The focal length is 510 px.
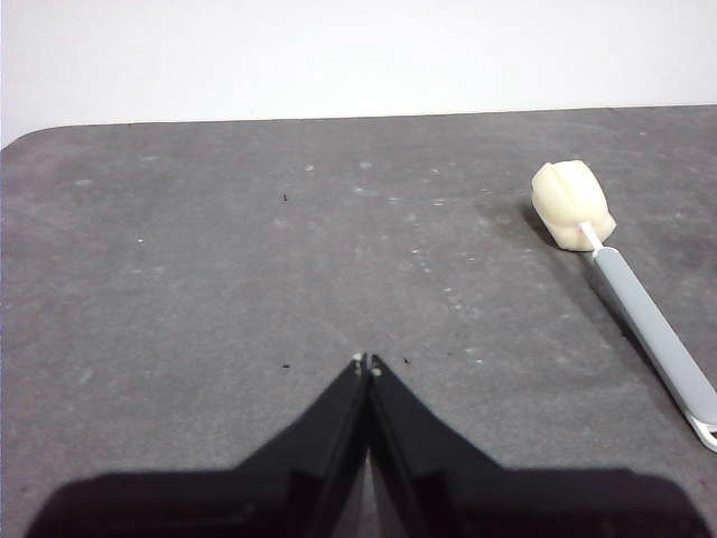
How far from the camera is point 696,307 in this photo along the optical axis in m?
0.358

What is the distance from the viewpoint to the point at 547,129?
0.725m

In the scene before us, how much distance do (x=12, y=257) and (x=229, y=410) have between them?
26.8 centimetres

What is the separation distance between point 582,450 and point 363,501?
4.45 inches

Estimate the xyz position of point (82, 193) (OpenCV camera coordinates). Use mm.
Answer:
(-292, -78, 525)

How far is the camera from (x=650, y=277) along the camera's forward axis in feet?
1.292

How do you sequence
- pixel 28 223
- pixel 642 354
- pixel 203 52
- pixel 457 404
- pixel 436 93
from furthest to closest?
pixel 436 93 → pixel 203 52 → pixel 28 223 → pixel 642 354 → pixel 457 404

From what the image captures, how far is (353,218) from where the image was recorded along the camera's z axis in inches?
18.95

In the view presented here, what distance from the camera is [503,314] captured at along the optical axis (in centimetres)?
35.3

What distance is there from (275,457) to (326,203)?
0.438m

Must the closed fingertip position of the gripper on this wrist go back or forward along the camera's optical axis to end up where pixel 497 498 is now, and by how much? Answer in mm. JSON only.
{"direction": "back", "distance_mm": 79}

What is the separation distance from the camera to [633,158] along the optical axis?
2.056 feet

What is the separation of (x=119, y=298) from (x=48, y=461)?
139 millimetres

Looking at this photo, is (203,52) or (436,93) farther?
(436,93)

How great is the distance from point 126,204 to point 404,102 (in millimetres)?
434

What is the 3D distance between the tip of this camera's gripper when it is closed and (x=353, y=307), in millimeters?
226

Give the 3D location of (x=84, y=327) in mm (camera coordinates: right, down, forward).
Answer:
(-186, 38, 338)

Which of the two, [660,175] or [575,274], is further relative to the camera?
[660,175]

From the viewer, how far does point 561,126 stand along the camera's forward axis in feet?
2.414

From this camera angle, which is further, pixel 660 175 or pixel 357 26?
pixel 357 26

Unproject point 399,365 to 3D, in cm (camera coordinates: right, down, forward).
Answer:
(2.0, 5.8, 30.9)

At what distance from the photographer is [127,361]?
0.310m

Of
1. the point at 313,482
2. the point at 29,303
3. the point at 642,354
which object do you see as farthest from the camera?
the point at 29,303

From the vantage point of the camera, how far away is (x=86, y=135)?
690 millimetres

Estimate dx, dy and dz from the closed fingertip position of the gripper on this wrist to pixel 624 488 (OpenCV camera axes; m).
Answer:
(0.028, -0.003, -0.078)

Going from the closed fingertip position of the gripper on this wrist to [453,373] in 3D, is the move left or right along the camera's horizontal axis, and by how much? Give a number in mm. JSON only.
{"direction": "right", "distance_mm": 51}

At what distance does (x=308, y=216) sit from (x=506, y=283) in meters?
0.197
